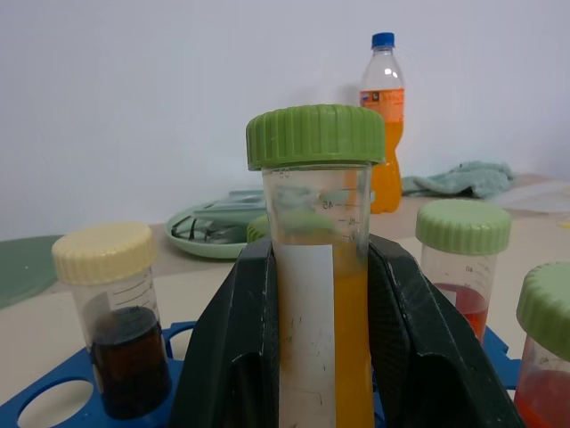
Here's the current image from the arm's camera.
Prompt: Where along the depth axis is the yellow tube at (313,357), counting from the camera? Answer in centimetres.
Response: The estimated depth of the yellow tube at (313,357) from the camera is 8.3 centimetres.

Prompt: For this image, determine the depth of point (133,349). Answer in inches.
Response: Point (133,349) lies at roughly 5.7 inches from the camera.

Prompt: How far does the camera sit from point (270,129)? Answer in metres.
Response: From where the picture was taken, point (270,129) is about 0.077 metres away.

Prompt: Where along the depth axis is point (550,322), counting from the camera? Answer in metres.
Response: Point (550,322) sits 0.087 metres from the camera.

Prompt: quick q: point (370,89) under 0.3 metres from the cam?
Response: No

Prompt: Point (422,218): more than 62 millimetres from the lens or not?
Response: Yes

